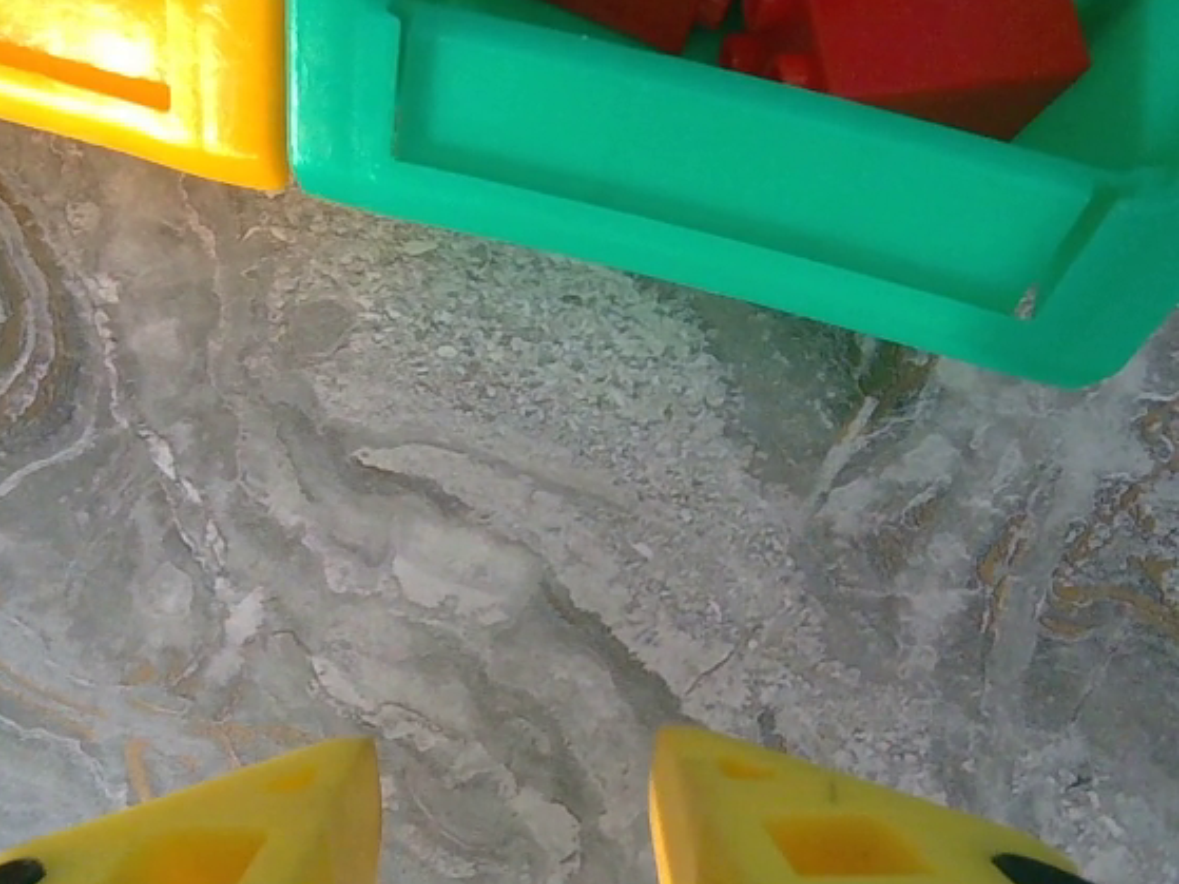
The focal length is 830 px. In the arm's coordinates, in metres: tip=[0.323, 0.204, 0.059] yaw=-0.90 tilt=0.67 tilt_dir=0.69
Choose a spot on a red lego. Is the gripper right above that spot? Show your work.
Red lego: pixel (956, 39)
Going straight down, the gripper lands at: (521, 735)
Offset right in the image ≈ 0.066 m
Offset up in the image ≈ 0.098 m
Image right, in the arm's axes = (cos(yaw), sin(yaw)) = (cos(-0.90), sin(-0.90)) = (0.622, -0.783)
Image up, in the arm's axes = (-sin(yaw), cos(yaw)) = (0.783, 0.622)
Move = offset right × image right + offset up × image up = 0.066 × (0.622, -0.783) + 0.098 × (0.783, 0.622) = (0.118, 0.009) m
New position = tip + move = (0.323, 0.204) + (0.118, 0.009) = (0.441, 0.213) m
Length of the move = √(0.118² + 0.009²) = 0.118 m
Lined up (within 0.02 m)? 0.118 ≥ 0.02, so no
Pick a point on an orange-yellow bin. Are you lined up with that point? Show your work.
Orange-yellow bin: pixel (140, 53)
Going straight down, the gripper lands at: (521, 735)
Offset right in the image ≈ -0.049 m
Offset up in the image ≈ 0.095 m
Image right, in the arm's axes = (cos(yaw), sin(yaw)) = (cos(-0.90), sin(-0.90)) = (0.622, -0.783)
Image up, in the arm's axes = (-sin(yaw), cos(yaw)) = (0.783, 0.622)
Move = offset right × image right + offset up × image up = -0.049 × (0.622, -0.783) + 0.095 × (0.783, 0.622) = (0.044, 0.097) m
New position = tip + move = (0.323, 0.204) + (0.044, 0.097) = (0.367, 0.301) m
Length of the move = √(0.044² + 0.097²) = 0.107 m
Lined up (within 0.02 m)? 0.107 ≥ 0.02, so no
